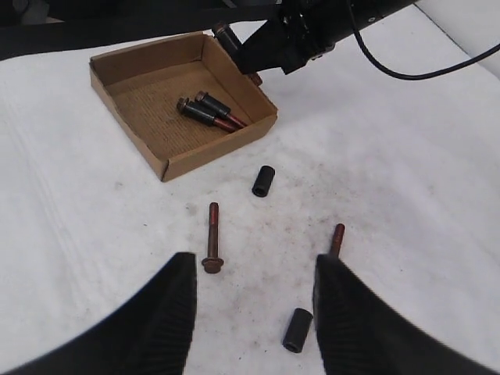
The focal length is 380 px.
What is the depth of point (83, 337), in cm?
7.1
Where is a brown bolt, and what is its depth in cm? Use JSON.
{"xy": [212, 263], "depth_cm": 35.2}
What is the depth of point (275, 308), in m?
0.361
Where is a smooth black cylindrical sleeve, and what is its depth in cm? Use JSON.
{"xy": [298, 331], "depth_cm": 34.0}
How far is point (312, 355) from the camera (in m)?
0.347
